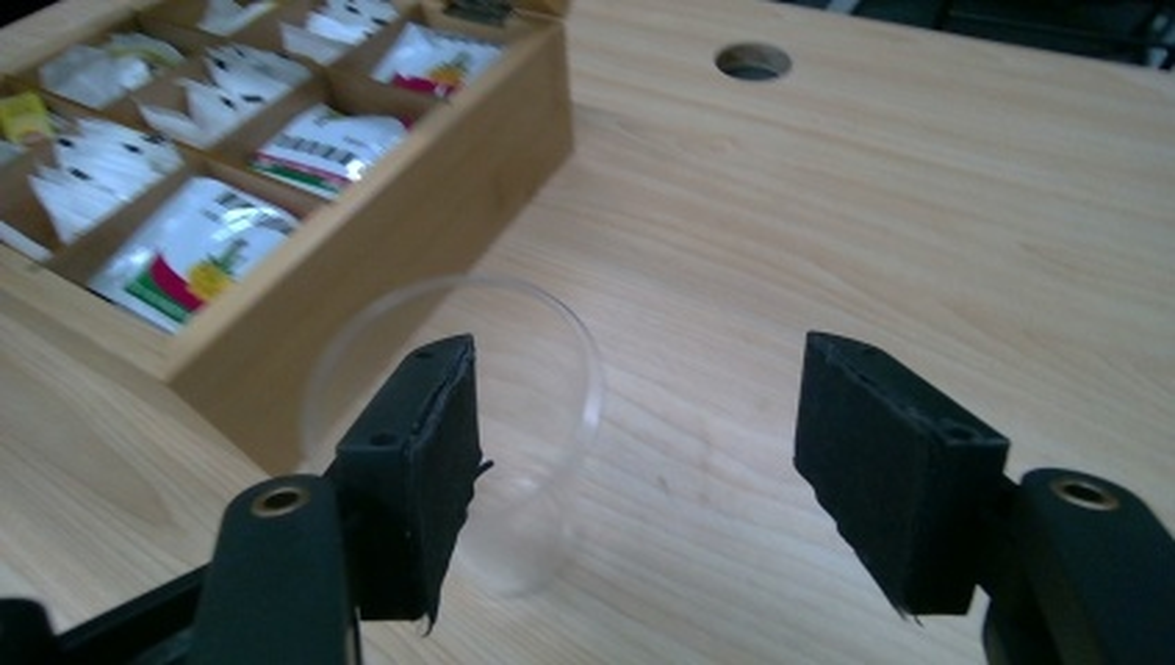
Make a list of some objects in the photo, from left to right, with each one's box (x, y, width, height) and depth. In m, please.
wooden compartment box: [0, 0, 574, 474]; 0.259 m
white tea bag: [30, 169, 95, 75]; 0.231 m
white tea bag: [78, 119, 105, 56]; 0.238 m
white snack packet: [89, 177, 208, 155]; 0.217 m
white tea bag: [205, 44, 105, 47]; 0.272 m
white snack packet: [252, 105, 155, 95]; 0.245 m
white snack packet: [371, 22, 131, 75]; 0.285 m

